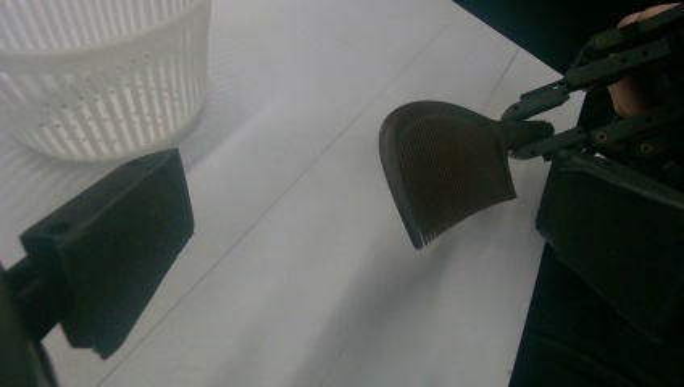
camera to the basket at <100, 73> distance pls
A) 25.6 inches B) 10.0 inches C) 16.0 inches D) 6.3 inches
D
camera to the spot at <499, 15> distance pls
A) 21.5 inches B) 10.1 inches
A
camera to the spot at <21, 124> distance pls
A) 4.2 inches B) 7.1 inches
B
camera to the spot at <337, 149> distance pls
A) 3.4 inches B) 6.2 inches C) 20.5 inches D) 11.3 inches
D
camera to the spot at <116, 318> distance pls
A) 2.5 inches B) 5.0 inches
A
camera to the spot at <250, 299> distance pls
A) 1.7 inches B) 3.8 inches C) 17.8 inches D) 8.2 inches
D
